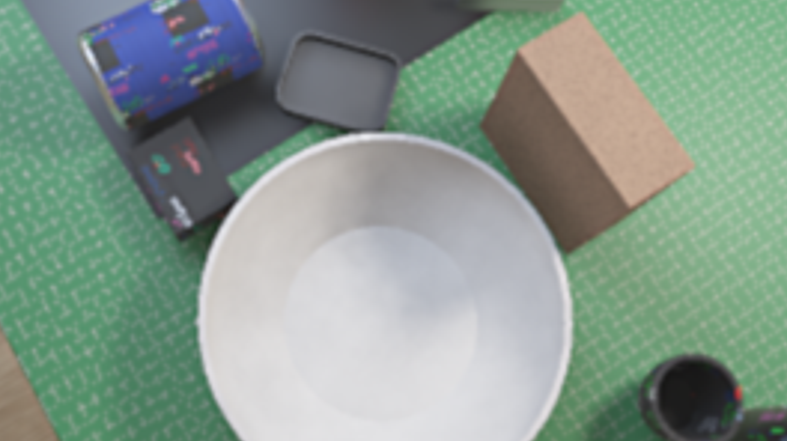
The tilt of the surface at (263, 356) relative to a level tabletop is 42 degrees.
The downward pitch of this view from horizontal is 77 degrees.
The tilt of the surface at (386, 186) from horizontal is 45 degrees.
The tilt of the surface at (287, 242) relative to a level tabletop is 42 degrees.
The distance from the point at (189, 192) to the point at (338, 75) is 139mm.
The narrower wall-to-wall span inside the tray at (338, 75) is 58mm.
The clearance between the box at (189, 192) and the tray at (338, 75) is 60mm.
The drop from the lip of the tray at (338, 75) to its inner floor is 11mm.
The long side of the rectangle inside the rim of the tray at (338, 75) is 77mm.
